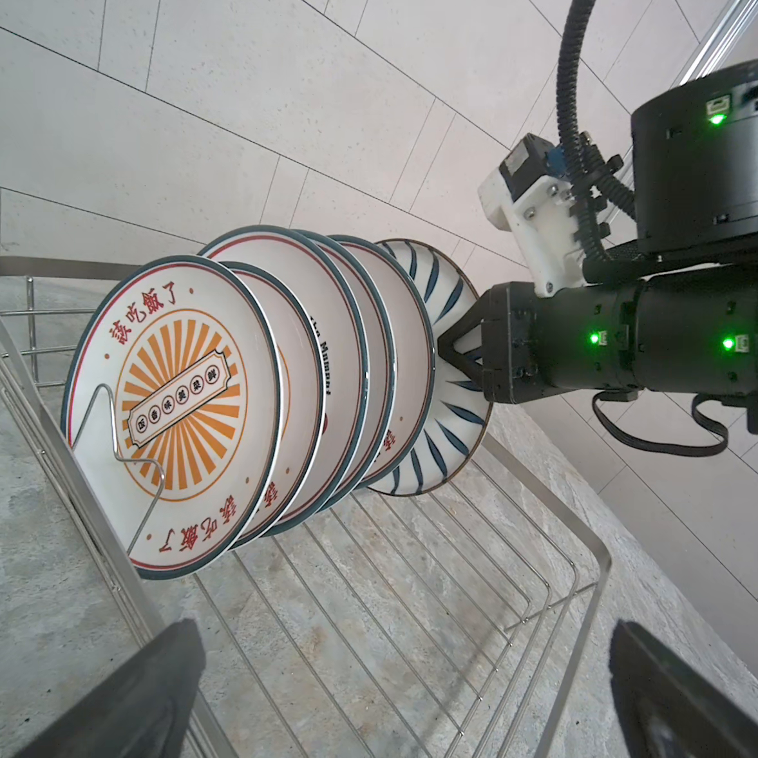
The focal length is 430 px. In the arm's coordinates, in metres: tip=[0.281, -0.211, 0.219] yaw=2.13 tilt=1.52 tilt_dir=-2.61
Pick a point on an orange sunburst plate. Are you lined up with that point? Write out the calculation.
Orange sunburst plate: at (180, 414)
Spot straight below the gripper: below the image
Offset right in the image ~ -0.098 m
Offset up in the image ~ 0.176 m
Image right, in the arm's axes = (cos(yaw), sin(yaw)) = (cos(2.13), sin(2.13)) = (-0.531, 0.848)
Image up, in the arm's axes = (-sin(yaw), cos(yaw)) = (-0.848, -0.531)
Move = offset right * image right + offset up * image up = -0.098 * (-0.531, 0.848) + 0.176 * (-0.848, -0.531) = (-0.097, -0.177) m
New position = tip + move = (0.281, -0.211) + (-0.097, -0.177) = (0.184, -0.388) m
Distance to move = sqrt((-0.097)**2 + (-0.177)**2) = 0.202 m
Lined up (within 0.02 m)? 0.202 >= 0.02, so no
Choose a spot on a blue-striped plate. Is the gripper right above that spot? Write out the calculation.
Blue-striped plate: at (451, 297)
Spot straight below the gripper: below the image
Offset right in the image ~ 0.051 m
Offset up in the image ~ 0.303 m
Image right, in the arm's axes = (cos(yaw), sin(yaw)) = (cos(2.13), sin(2.13)) = (-0.531, 0.848)
Image up, in the arm's axes = (-sin(yaw), cos(yaw)) = (-0.848, -0.531)
Move = offset right * image right + offset up * image up = 0.051 * (-0.531, 0.848) + 0.303 * (-0.848, -0.531) = (-0.284, -0.118) m
New position = tip + move = (0.281, -0.211) + (-0.284, -0.118) = (-0.003, -0.329) m
Distance to move = sqrt((-0.284)**2 + (-0.118)**2) = 0.308 m
Lined up (within 0.02 m)? 0.308 >= 0.02, so no
